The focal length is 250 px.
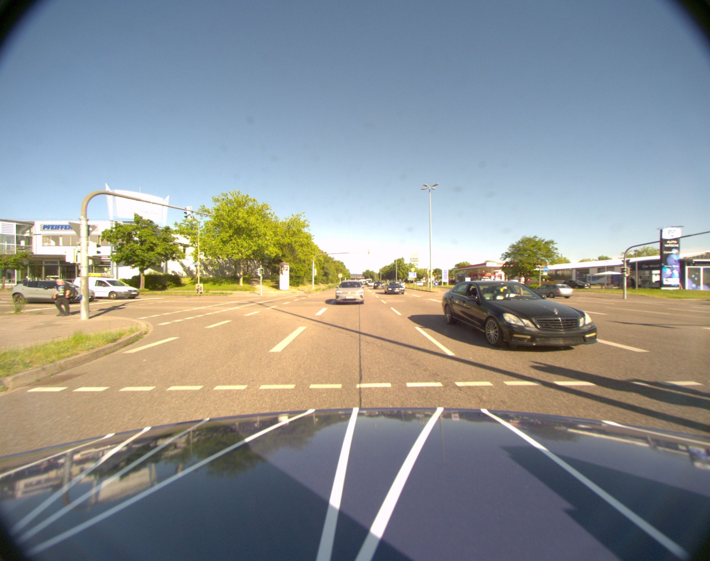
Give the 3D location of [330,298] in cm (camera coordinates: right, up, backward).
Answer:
(-243, -143, -2356)

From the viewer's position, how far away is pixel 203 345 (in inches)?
268

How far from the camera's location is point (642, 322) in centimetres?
951

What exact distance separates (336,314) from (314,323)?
8.36 ft

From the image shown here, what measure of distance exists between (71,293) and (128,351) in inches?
355

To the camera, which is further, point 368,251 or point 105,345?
point 368,251

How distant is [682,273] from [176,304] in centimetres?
5575

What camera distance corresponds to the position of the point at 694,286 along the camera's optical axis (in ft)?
103

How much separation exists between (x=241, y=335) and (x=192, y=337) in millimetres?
1527

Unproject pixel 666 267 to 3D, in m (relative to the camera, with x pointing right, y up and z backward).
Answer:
(37.86, 1.90, -30.46)

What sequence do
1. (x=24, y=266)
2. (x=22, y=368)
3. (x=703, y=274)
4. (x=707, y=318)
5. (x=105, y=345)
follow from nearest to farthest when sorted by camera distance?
(x=22, y=368) < (x=105, y=345) < (x=707, y=318) < (x=24, y=266) < (x=703, y=274)

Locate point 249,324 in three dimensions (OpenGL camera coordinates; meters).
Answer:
(-4.26, -1.64, -9.96)

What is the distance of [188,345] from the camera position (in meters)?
6.80

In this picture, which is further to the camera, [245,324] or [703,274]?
[703,274]

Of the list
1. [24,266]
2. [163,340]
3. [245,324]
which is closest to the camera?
[163,340]

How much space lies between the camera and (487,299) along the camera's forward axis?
8.33m

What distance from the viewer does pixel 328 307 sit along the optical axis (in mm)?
15615

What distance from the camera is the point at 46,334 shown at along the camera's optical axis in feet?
26.3

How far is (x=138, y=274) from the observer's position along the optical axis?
34772 mm

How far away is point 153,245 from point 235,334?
2937 cm

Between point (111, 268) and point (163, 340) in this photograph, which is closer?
point (163, 340)

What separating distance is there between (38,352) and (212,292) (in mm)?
28589

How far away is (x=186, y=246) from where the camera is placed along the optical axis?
4146 centimetres
